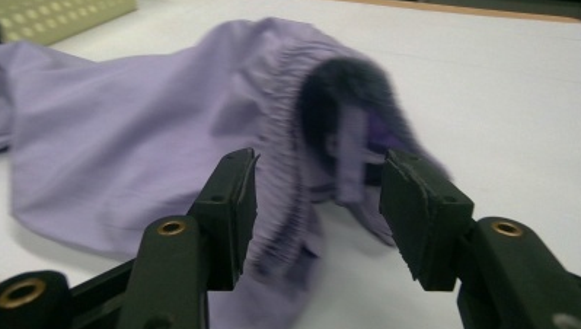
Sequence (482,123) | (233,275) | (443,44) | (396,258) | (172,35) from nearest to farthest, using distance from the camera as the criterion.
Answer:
(233,275) → (396,258) → (482,123) → (443,44) → (172,35)

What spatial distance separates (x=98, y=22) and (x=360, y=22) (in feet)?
1.191

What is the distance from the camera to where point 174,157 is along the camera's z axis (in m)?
0.187

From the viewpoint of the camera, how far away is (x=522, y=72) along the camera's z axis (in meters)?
0.303

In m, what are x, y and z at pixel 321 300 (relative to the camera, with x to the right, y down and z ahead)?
(0.015, 0.065, 0.151)

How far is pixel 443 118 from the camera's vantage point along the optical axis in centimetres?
25.3

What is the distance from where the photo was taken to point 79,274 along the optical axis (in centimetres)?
16.7

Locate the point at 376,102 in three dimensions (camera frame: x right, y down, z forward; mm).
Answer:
(36, -26, 133)

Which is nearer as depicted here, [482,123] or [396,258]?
[396,258]

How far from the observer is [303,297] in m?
0.150

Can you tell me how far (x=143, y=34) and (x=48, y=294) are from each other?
438 mm

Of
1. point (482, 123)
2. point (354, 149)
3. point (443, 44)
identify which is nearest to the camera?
point (354, 149)

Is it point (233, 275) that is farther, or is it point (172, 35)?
point (172, 35)

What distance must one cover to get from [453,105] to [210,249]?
259 mm

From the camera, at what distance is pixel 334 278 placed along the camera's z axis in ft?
0.522

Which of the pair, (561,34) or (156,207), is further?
(561,34)

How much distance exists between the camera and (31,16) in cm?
37.4

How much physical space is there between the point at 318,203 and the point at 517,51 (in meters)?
0.305

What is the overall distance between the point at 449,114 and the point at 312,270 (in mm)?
180

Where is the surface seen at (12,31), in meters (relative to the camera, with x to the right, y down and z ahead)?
(-0.318, -0.153, 0.363)

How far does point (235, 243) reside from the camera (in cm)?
7.3

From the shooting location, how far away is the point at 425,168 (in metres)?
0.087

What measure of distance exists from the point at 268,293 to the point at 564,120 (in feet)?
0.875
